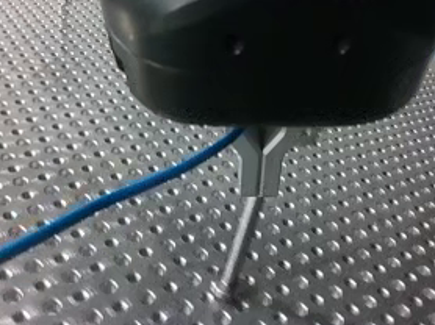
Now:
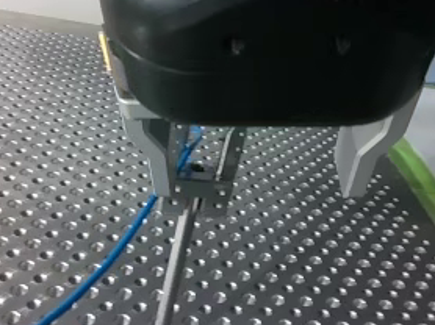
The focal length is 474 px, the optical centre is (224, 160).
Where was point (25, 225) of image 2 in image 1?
[133, 157]
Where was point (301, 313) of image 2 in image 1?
[390, 294]
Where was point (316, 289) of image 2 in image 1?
[412, 277]
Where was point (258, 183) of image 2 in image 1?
[368, 166]
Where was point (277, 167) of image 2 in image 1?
[392, 155]
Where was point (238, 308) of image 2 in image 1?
[321, 273]
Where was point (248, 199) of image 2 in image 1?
[353, 177]
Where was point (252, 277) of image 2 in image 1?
[342, 248]
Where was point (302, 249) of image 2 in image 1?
[404, 235]
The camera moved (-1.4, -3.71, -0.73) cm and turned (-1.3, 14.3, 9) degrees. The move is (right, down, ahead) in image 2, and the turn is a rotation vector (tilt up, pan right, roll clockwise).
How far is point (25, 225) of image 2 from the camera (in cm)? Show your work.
In image 1: (133, 157)
Lens distortion: small
Corrected for the turn = (133, 157) rotated by (1.3, -14.3, -9) degrees = (2, 171)
Parallax in y = 171 − 225 = -54 px
Pixels from centre = 171 − 160 = 11 px
Depth = (focal length × move down − pixels from centre × move ahead) / parallax = (474 × (-3.71) − 11 × (-0.73)) / (-54) = (-1758.54 − (-8.03)) / (-54) = -1750.51 / (-54) = 32.4 cm
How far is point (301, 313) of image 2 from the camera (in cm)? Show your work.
In image 1: (390, 294)
Lens distortion: small
Corrected for the turn = (390, 294) rotated by (1.3, -14.3, -9) degrees = (282, 258)
Parallax in y = 258 − 313 = -55 px
Pixels from centre = 258 − 160 = 98 px
Depth = (focal length × move down − pixels from centre × move ahead) / parallax = (474 × (-3.71) − 98 × (-0.73)) / (-55) = (-1758.54 − (-71.54)) / (-55) = -1687 / (-55) = 30.7 cm
